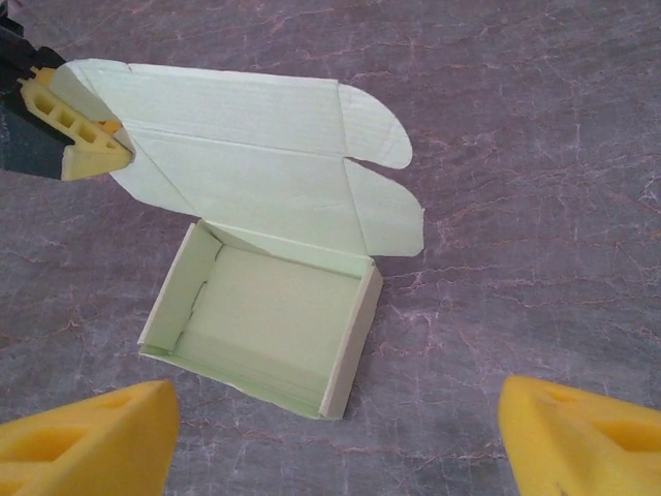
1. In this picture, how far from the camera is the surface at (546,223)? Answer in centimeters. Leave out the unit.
29.1
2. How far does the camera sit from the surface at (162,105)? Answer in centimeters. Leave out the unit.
20.7
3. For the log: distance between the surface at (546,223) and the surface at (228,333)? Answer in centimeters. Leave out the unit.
25.5
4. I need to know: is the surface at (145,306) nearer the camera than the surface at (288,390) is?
no
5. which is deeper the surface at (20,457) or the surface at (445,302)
surface at (445,302)
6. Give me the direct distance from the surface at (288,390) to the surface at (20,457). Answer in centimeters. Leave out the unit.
23.5
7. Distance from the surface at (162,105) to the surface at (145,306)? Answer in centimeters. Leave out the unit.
21.0
